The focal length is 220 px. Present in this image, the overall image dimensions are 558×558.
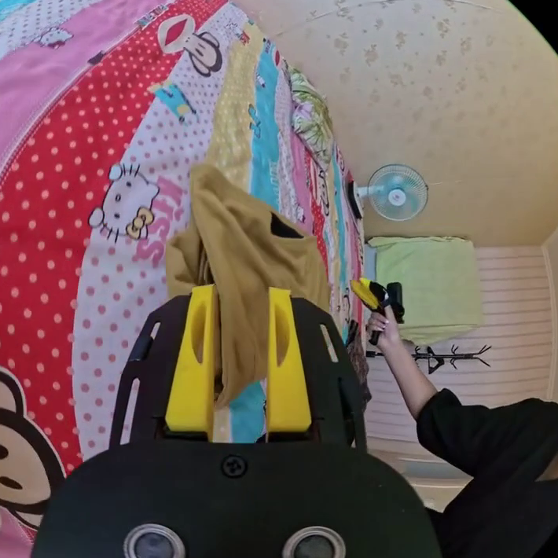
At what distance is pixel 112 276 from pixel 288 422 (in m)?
0.174

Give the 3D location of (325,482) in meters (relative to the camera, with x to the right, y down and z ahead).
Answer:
(0.014, 0.050, 0.041)

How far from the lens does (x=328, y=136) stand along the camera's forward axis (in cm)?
65.3

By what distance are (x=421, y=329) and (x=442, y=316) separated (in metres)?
0.213

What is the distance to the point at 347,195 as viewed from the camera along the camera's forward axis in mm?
1067

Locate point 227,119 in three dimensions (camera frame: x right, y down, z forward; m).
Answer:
(-0.073, -0.258, 0.300)

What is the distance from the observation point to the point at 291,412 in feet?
0.210

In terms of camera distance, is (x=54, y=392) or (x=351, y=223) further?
(x=351, y=223)

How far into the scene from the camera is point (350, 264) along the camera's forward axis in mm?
923

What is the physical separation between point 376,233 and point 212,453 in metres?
2.074

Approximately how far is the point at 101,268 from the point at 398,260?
6.661 ft

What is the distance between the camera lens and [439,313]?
157.9 cm

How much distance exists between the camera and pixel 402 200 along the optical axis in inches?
38.80

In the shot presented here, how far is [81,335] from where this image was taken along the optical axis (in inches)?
4.71

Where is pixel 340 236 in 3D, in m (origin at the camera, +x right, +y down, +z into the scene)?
(0.238, -0.164, 0.835)

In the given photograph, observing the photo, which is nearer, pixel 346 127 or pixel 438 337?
pixel 346 127

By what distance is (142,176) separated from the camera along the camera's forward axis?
17.5 cm

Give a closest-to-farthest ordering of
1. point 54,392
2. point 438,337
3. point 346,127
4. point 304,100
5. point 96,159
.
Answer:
point 54,392 < point 96,159 < point 304,100 < point 346,127 < point 438,337

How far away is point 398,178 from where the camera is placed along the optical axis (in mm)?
943

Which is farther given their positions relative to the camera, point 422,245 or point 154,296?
point 422,245

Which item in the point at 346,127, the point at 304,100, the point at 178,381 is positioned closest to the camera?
the point at 178,381

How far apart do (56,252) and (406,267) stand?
81.50 inches

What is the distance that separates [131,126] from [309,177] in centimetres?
53.1
